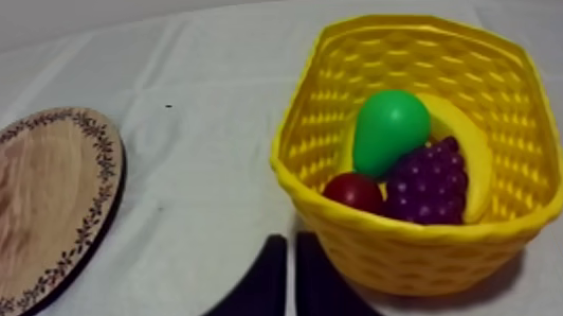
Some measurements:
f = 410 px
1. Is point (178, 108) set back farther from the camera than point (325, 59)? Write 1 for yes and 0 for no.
1
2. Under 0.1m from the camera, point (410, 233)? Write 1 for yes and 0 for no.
0
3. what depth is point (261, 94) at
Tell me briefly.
Around 0.451m.
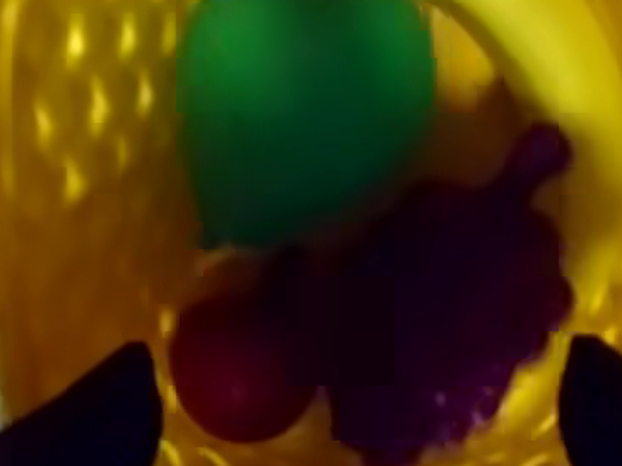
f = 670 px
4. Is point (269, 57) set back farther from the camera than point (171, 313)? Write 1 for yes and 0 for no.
0
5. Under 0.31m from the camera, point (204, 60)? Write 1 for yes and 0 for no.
1
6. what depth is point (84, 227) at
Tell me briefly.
Around 0.141m.
